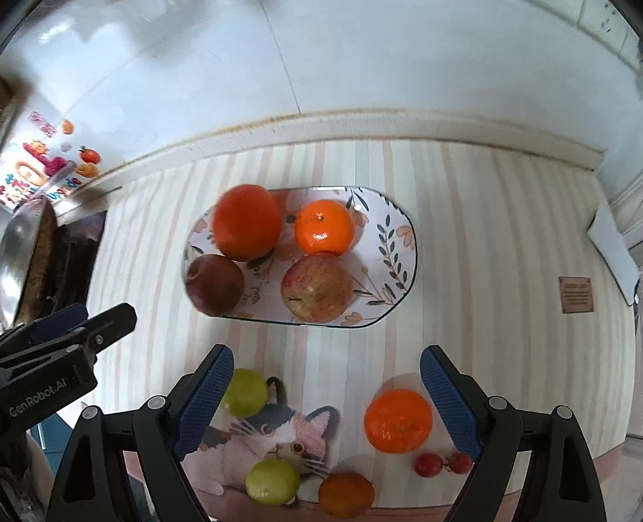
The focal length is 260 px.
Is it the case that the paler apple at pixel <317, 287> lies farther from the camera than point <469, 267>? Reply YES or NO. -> NO
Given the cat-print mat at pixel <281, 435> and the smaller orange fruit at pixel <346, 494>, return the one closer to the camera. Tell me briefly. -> The closer one is the smaller orange fruit.
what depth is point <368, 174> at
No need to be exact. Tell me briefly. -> I'd estimate 33 centimetres.
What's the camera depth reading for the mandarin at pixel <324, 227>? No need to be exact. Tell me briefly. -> Approximately 25 centimetres.
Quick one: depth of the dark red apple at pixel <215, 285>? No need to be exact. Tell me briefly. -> 24 centimetres or so.
